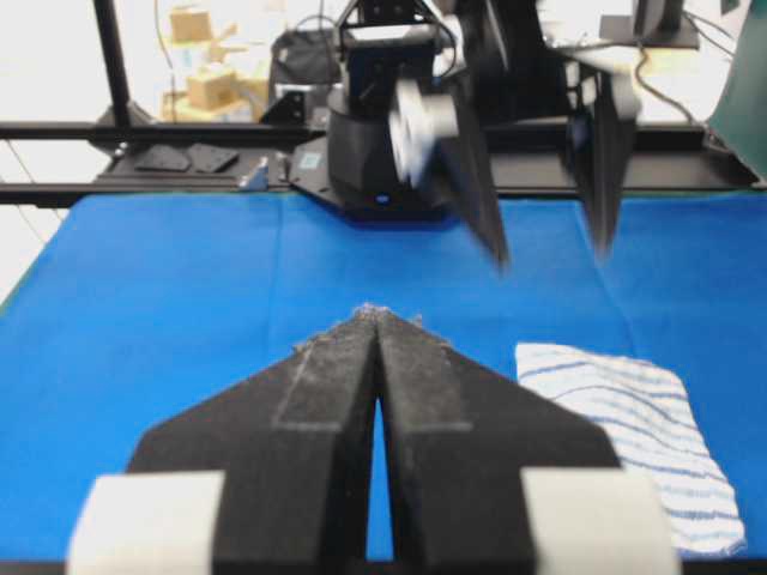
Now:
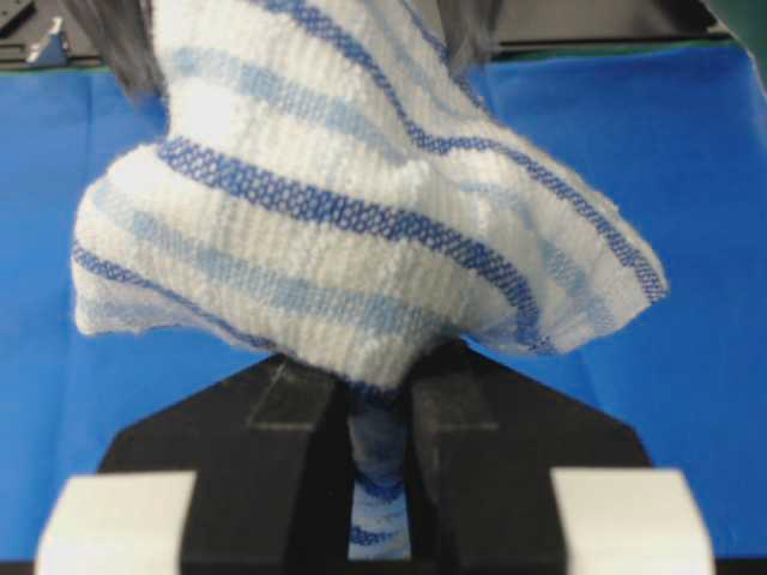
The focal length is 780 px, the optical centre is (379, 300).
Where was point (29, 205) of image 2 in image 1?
[240, 273]
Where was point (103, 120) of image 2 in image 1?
[290, 225]
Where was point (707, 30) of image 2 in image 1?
[752, 185]
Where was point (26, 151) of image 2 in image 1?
[237, 241]
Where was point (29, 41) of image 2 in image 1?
[239, 174]
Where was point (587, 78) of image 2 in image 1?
[654, 212]
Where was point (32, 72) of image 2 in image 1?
[240, 194]
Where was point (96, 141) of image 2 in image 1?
[285, 238]
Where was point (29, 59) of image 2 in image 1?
[240, 184]
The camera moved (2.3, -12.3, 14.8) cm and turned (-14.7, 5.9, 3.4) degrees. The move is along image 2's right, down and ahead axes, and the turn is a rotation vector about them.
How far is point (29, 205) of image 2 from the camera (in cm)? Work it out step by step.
In image 1: (240, 273)
Lens distortion: small
Corrected for the turn = (240, 273) rotated by (14.7, -5.9, -3.4) degrees = (139, 74)
Disparity in y = 74 − 205 = -131 px
Pixels from centre = 74 − 300 = -226 px
Depth = (focal length × move down − pixels from centre × move ahead) / disparity = (780 × (-12.3) − (-226) × 14.8) / (-131) = (-9594 − (-3344.8)) / (-131) = -6249.2 / (-131) = 47.7 cm
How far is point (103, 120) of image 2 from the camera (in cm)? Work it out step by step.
In image 1: (290, 225)
Lens distortion: small
Corrected for the turn = (290, 225) rotated by (14.7, -5.9, -3.4) degrees = (188, 18)
Disparity in y = 18 − 120 = -102 px
Pixels from centre = 18 − 300 = -282 px
Depth = (focal length × move down − pixels from centre × move ahead) / disparity = (780 × (-12.3) − (-282) × 14.8) / (-102) = (-9594 − (-4173.6)) / (-102) = -5420.4 / (-102) = 53.1 cm
